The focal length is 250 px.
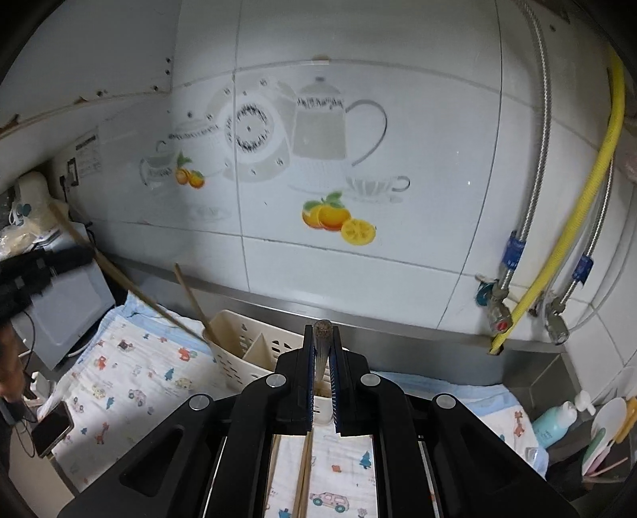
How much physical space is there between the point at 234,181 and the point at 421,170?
25.0cm

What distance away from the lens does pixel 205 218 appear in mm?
376

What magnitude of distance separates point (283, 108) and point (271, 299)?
301 millimetres

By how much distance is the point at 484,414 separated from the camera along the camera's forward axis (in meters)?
0.31

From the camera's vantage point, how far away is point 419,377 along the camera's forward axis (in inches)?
15.27

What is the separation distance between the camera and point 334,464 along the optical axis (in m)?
0.27

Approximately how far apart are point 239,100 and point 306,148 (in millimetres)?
116

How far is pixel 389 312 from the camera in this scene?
1.219ft

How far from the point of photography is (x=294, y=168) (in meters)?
0.30

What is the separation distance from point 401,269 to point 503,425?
36.1 centimetres

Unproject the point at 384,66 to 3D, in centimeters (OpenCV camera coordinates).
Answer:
(7.4, -21.7, 20.7)

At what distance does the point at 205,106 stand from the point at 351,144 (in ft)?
0.71

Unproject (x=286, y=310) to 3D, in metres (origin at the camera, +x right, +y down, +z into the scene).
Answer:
(-0.053, 0.084, 0.396)

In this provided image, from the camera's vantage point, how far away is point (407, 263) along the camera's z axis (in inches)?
12.71

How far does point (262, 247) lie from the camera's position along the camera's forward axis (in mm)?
373

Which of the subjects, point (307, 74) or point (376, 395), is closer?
point (376, 395)

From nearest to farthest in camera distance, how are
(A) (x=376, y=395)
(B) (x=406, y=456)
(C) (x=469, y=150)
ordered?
(B) (x=406, y=456) < (A) (x=376, y=395) < (C) (x=469, y=150)

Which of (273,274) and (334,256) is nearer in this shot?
(334,256)

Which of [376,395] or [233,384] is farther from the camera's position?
[233,384]

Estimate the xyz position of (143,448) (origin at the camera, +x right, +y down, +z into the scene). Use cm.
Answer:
(-4.8, 5.0, 3.8)

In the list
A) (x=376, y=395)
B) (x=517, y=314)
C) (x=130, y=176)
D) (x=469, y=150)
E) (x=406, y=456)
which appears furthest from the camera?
(x=130, y=176)

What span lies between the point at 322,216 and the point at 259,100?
0.584 feet

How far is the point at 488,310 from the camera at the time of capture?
0.28 metres
